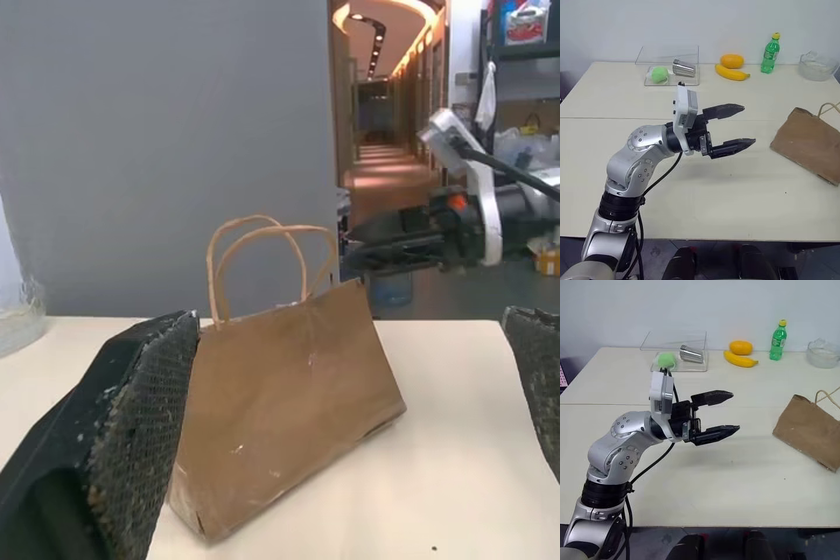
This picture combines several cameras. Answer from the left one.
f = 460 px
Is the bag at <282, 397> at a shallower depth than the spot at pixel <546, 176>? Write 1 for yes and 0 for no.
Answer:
0
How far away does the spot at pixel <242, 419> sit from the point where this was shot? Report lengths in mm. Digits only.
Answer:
359
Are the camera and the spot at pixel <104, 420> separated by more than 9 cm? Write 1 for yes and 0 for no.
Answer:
0
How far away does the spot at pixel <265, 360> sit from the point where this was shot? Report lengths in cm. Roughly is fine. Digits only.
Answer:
38
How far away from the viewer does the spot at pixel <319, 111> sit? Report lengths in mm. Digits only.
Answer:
712
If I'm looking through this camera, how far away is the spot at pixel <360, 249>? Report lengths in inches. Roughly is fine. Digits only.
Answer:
14
